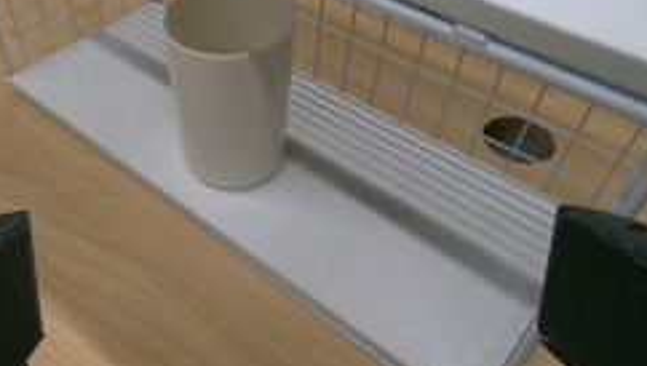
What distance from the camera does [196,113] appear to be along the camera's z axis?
12.16 inches

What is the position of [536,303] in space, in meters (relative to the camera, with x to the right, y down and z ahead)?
(0.109, 0.063, 0.320)

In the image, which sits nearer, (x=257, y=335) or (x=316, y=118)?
(x=257, y=335)

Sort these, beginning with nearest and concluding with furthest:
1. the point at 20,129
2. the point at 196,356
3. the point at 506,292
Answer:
the point at 196,356 < the point at 506,292 < the point at 20,129

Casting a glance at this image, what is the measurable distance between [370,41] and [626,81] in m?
0.346

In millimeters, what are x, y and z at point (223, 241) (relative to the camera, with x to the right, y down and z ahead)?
(-61, 35, 343)

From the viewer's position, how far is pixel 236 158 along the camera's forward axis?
0.330m

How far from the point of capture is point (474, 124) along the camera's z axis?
436 mm

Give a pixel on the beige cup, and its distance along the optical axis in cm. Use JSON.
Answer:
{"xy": [231, 81], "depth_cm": 28.7}

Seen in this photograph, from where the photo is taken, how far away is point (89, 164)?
0.378 meters

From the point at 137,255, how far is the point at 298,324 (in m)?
0.104

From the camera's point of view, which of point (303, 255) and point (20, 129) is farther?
point (20, 129)

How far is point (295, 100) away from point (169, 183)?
0.114 meters

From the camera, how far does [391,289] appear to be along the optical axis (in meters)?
0.316

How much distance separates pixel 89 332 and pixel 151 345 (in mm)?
35

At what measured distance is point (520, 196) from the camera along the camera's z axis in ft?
1.220

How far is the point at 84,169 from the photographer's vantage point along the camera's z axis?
37.3 cm

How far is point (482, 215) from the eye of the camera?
359 mm
